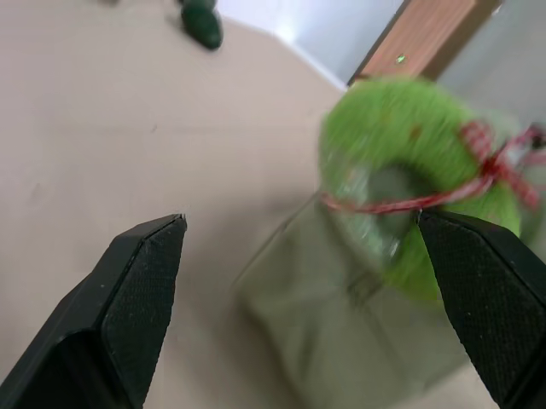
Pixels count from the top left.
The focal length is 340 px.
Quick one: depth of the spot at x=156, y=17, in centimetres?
49.7 centimetres.
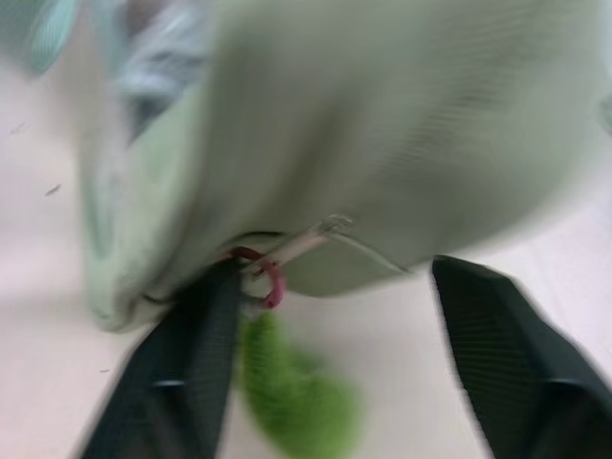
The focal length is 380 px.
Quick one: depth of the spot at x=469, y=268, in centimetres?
8.1 centimetres.
